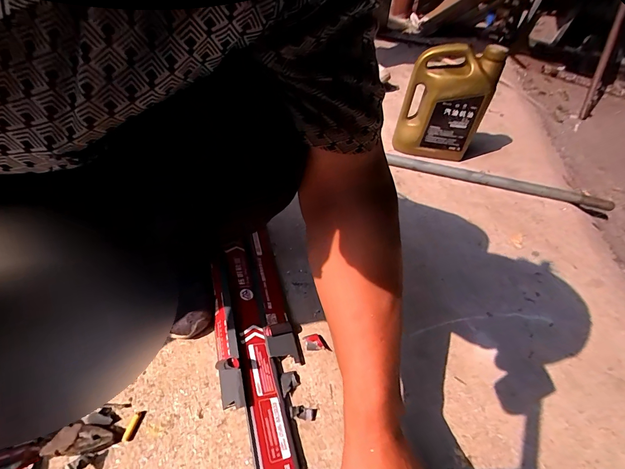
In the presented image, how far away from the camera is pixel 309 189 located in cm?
31.4

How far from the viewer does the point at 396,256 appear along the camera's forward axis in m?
0.33

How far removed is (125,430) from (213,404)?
0.342 feet

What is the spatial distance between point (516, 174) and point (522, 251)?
0.803 ft

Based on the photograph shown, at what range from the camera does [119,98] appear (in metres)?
0.17

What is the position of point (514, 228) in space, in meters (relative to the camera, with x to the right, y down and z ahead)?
(0.433, -0.013, 0.719)

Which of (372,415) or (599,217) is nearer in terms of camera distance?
(372,415)

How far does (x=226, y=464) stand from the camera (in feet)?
1.32

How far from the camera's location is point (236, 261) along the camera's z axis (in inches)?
22.84

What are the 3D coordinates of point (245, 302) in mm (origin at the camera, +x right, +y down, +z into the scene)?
(-105, 107, 528)

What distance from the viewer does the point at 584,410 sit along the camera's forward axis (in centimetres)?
47.1

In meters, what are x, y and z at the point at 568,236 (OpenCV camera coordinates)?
(0.550, 0.005, 0.723)

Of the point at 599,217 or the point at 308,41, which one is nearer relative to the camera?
the point at 308,41

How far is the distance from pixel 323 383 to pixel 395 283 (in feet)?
0.77

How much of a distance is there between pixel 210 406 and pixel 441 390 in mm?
324

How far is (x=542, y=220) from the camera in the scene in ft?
2.43

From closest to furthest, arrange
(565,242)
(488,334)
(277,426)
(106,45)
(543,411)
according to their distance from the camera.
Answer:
(106,45) → (277,426) → (543,411) → (488,334) → (565,242)

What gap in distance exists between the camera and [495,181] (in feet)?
2.56

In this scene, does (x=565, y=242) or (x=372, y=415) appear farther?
(x=565, y=242)

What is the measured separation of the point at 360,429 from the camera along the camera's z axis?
0.29 m

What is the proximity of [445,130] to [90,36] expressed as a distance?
81.5 cm

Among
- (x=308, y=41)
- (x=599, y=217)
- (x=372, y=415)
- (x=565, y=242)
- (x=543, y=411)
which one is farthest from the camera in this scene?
(x=599, y=217)

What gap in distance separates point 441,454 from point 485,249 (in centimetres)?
37.9
